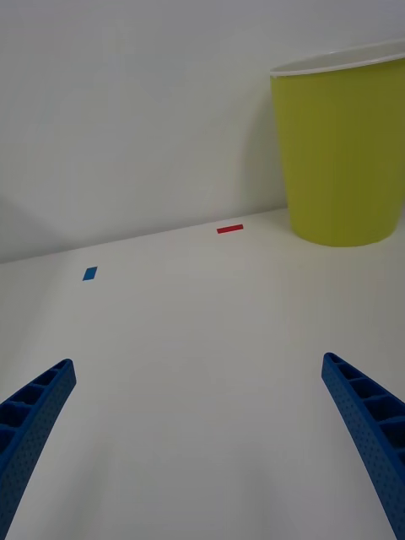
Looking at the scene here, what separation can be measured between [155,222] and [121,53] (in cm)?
26.5

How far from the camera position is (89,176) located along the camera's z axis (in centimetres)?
56.0

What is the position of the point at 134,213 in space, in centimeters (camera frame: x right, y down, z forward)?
(-12.1, -10.5, 60.3)

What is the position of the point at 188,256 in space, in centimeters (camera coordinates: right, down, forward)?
(-2.0, -2.5, 53.0)

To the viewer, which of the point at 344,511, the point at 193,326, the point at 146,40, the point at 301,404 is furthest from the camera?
the point at 146,40

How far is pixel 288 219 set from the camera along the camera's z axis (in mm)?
570

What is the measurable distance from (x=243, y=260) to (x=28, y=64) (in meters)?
0.414

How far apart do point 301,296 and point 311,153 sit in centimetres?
17.8

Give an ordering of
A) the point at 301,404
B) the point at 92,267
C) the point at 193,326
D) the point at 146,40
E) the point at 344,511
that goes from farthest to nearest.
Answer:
1. the point at 92,267
2. the point at 146,40
3. the point at 193,326
4. the point at 301,404
5. the point at 344,511

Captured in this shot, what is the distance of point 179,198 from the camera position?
1.941ft

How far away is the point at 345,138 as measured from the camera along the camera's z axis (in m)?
0.377

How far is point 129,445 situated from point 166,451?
0.112 feet

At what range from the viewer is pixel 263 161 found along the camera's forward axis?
0.563 meters

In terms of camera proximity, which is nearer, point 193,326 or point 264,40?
point 193,326

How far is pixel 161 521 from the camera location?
0.226 meters

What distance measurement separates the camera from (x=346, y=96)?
0.346 metres

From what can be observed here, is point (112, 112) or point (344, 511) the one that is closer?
point (344, 511)

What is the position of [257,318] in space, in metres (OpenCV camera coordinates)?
(0.066, 0.054, 0.386)

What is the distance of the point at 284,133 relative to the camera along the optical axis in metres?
0.429

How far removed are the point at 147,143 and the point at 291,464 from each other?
18.90 inches

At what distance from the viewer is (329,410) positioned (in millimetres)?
276

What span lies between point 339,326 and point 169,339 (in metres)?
0.188

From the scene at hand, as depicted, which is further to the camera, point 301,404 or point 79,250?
point 79,250
